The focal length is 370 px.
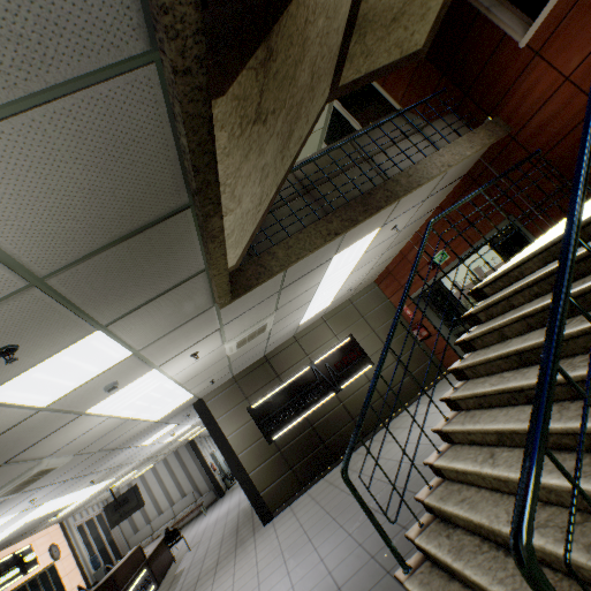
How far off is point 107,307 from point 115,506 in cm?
1475

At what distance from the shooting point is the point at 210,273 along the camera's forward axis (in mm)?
3334

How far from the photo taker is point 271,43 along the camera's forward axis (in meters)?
2.33

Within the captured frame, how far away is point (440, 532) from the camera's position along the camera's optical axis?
327 centimetres

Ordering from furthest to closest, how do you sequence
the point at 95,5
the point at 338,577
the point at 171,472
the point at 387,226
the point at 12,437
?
the point at 171,472, the point at 387,226, the point at 338,577, the point at 12,437, the point at 95,5

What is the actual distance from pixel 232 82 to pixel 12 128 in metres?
1.19

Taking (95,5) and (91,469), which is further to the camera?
(91,469)

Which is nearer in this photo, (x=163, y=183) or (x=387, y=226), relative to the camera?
(x=163, y=183)

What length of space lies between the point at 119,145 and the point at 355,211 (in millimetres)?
3499

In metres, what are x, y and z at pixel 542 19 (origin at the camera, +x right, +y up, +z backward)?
(2.94, 3.32, -4.48)

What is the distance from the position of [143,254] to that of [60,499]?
9963 mm

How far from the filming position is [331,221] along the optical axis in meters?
4.61

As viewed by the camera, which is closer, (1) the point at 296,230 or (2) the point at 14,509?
(1) the point at 296,230

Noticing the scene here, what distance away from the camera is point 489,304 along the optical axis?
398 cm

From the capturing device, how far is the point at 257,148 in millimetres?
3027

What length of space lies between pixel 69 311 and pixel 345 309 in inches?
350

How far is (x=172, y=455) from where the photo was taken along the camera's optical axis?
19.6 meters

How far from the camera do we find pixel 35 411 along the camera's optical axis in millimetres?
3507

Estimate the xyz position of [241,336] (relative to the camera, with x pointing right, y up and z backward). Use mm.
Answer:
(-917, -683, -6162)

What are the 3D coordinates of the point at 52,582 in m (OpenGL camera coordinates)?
(-7.26, -8.53, -10.87)

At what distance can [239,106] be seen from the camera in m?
2.28

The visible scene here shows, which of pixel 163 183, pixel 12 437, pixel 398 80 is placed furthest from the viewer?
pixel 398 80

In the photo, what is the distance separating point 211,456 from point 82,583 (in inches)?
399
